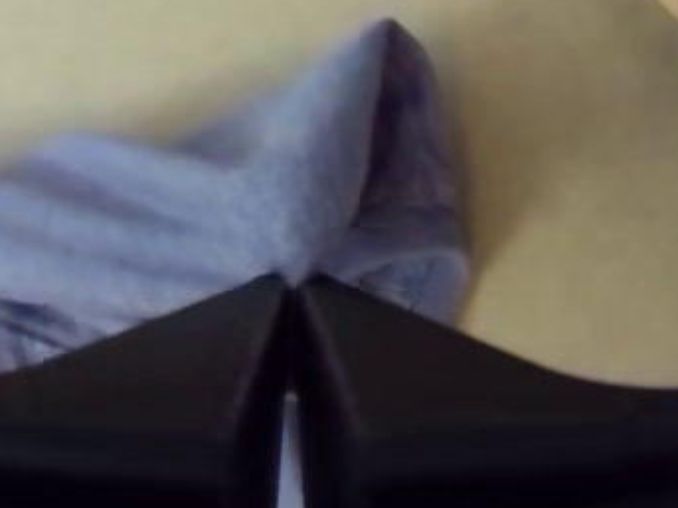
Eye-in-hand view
Along the optical axis, what's the offset from the spot at column 641, row 218 to the t-shirt located at column 141, row 214?
0.031 m
What's the distance from my viewpoint to the spot at column 467, row 200?
0.182 m
The spot at column 445, row 238 is how far from the camera?
0.180 m
From where this photo was taken, how far away is the spot at column 54, row 109?
0.222 m
The spot at column 394, row 248 — depth?
0.179 m
Let me know the depth of the spot at column 631, row 208.
0.172 m
Estimate how far from the lens the spot at column 479, row 137 is.
0.182 m
